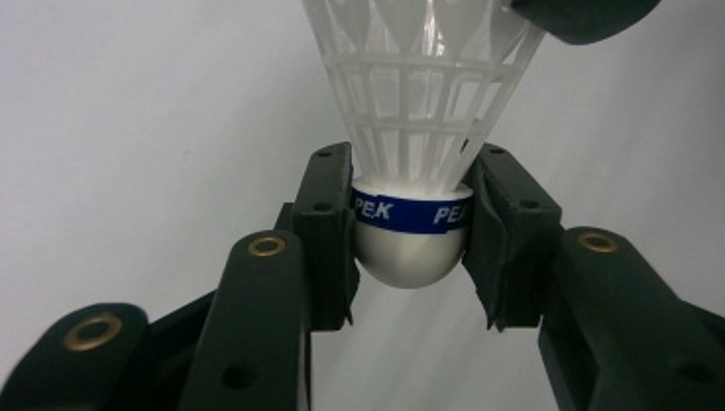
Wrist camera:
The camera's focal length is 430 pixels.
nearer the camera? the shuttlecock at <413, 107> or pixel <631, 30>
A: the shuttlecock at <413, 107>
B: pixel <631, 30>
-> A
Along the viewing direction, how far away is pixel <462, 0>?
A: 0.066 metres
B: 0.031 metres
-> A
Say the depth of pixel <230, 372>.
A: 0.015 metres
B: 0.098 metres
C: 0.053 metres
D: 0.029 metres
-> C
Need to know the nearer one: pixel <30, 345> or pixel <24, 56>.
A: pixel <30, 345>
B: pixel <24, 56>
-> A
How far does pixel <6, 321> lie from the point of view of this shot?
A: 0.237 metres
B: 0.154 metres
C: 0.100 metres
-> B
what is distance between the shuttlecock at <413, 107> and pixel <663, 233>
A: 0.201 metres
B: 0.142 metres
-> B
How far off is pixel <663, 233> from whoever took this picture?
A: 0.092 metres
B: 0.164 metres
-> B
Length of the straight line joining pixel <462, 0> and pixel <30, 345>?
A: 0.815 metres
B: 0.176 metres
C: 0.082 metres
D: 0.379 metres
-> B
